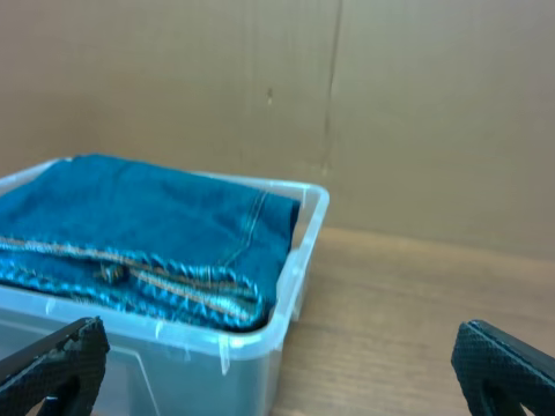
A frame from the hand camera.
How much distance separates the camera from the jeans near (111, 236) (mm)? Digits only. 328
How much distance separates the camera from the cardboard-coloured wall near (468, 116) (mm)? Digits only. 556
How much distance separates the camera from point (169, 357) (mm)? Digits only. 239
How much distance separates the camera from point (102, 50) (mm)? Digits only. 684
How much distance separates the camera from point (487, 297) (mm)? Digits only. 489
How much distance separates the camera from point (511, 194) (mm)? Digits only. 575
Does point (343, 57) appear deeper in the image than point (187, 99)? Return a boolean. False
